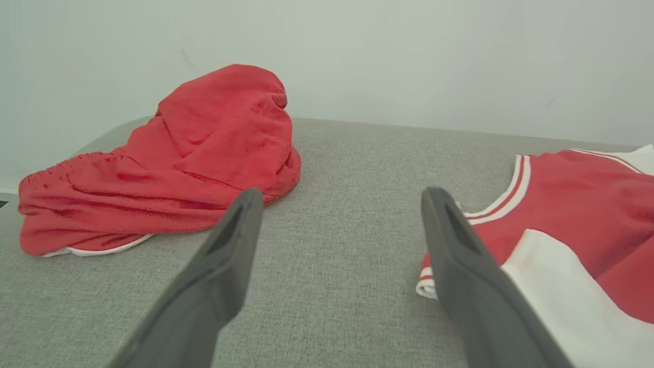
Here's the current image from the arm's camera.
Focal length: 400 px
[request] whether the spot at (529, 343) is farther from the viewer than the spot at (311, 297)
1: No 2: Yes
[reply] 1
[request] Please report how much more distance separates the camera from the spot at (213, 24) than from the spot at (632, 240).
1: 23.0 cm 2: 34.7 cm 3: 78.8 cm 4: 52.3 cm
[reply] 2
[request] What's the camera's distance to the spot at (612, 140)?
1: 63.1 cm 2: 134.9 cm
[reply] 1
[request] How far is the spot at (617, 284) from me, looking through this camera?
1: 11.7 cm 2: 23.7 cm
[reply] 2
